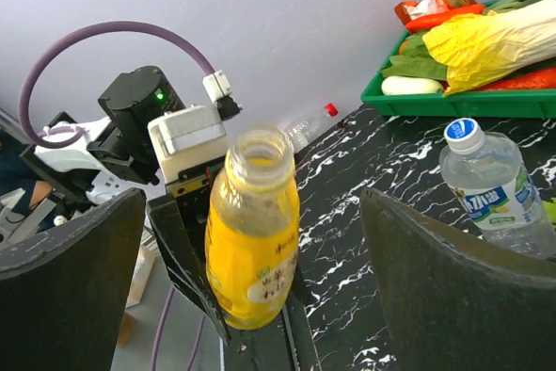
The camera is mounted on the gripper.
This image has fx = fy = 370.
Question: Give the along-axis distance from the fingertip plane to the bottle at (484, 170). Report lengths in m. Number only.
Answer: 0.12

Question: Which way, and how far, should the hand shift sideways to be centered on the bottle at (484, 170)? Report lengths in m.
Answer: right by 0.21

